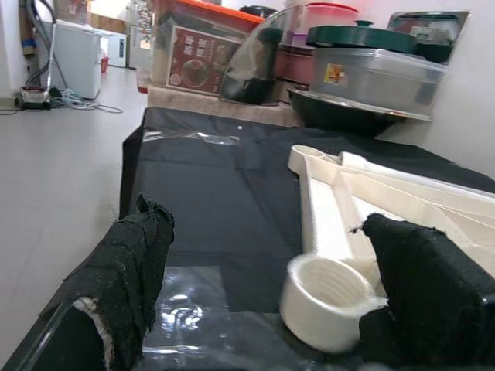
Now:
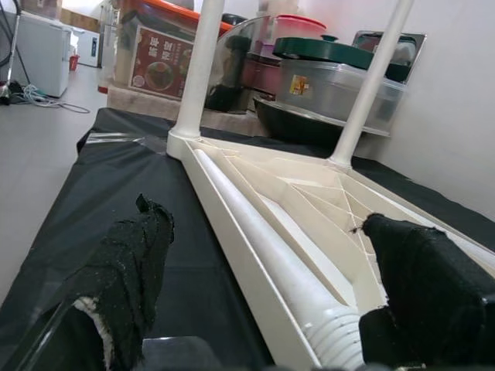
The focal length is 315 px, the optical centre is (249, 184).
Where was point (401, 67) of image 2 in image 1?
[441, 47]
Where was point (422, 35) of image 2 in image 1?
[466, 12]
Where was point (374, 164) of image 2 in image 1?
[414, 149]
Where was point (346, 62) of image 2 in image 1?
[383, 47]
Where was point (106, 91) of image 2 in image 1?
[146, 91]
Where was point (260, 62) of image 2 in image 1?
[291, 52]
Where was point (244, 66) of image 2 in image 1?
[276, 58]
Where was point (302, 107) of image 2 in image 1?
[337, 95]
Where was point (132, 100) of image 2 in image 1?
[170, 98]
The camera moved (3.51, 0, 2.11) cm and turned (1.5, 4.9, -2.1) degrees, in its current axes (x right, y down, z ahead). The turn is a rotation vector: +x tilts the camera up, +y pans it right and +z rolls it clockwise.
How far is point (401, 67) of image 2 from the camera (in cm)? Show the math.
Match in image 1: (441, 47)
Lens distortion: small
Without the rotation = (441, 47) rotated by (-1.5, -4.9, 2.1) degrees = (408, 69)
Shift in x = 408 - 401 = 7 px, too small to triangulate
Depth by eye ≈ 92.0 cm
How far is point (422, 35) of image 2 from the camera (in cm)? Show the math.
Match in image 1: (466, 12)
Lens distortion: small
Without the rotation = (466, 12) rotated by (-1.5, -4.9, 2.1) degrees = (431, 38)
Shift in x = 431 - 422 = 9 px, too small to triangulate
Depth by eye ≈ 87.7 cm
